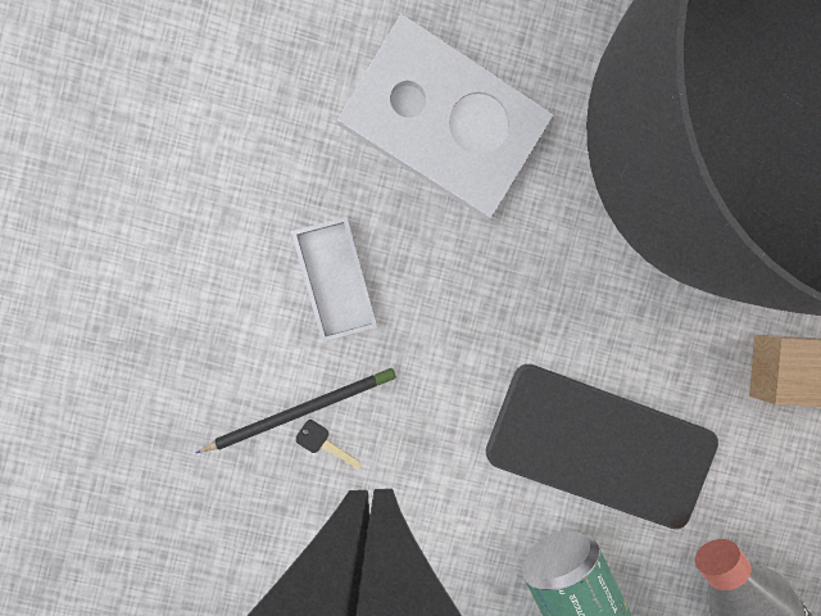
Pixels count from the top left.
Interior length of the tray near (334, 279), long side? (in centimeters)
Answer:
About 7 cm.
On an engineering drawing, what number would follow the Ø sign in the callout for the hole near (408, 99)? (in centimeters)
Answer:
About 2 cm.
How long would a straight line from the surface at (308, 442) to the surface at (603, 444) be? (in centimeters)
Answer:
About 20 cm.
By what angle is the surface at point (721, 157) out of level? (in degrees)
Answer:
About 0°.
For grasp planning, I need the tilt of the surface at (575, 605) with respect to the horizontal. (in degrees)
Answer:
About 13°.
